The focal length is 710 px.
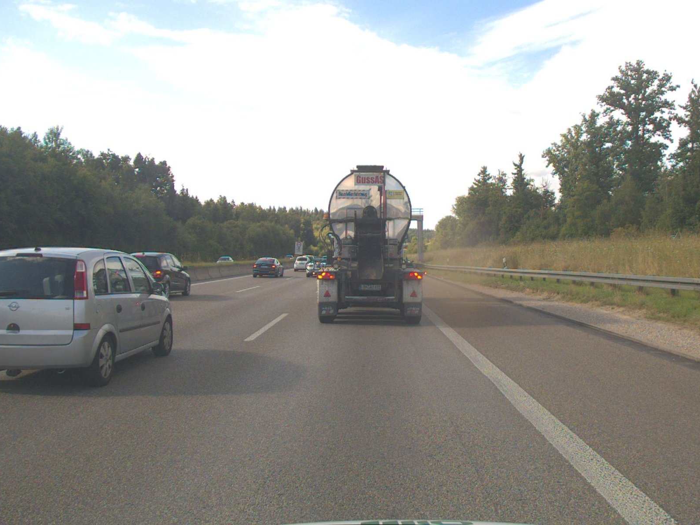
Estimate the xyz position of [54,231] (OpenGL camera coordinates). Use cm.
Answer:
(-3162, 317, -7705)

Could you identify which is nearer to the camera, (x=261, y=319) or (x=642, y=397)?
(x=642, y=397)

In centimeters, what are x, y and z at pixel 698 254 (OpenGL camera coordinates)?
(1241, 28, -2464)

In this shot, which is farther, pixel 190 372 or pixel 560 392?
pixel 190 372

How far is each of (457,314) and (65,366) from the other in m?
13.0

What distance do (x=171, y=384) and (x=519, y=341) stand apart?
6.77 metres

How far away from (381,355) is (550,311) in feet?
33.8

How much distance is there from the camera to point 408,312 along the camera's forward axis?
15903 mm

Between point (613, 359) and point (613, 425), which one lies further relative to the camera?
point (613, 359)

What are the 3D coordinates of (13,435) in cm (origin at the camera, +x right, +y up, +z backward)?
(-309, -151, -663)

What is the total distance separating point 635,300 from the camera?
19.2 metres

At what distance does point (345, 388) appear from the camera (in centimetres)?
828

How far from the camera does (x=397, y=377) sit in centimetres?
902

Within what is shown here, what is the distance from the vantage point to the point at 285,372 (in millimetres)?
9592

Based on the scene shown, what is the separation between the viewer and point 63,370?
289 inches

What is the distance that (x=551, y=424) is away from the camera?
21.1ft

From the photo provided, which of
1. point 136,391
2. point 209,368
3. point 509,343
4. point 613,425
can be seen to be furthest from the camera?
point 509,343

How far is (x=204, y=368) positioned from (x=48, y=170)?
7395 centimetres

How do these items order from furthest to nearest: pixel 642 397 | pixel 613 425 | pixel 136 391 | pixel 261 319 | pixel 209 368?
pixel 261 319 → pixel 209 368 → pixel 136 391 → pixel 642 397 → pixel 613 425

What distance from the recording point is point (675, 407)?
7193 mm

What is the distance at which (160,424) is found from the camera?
6.64m

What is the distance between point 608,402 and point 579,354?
373 centimetres

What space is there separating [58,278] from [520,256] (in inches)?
1672
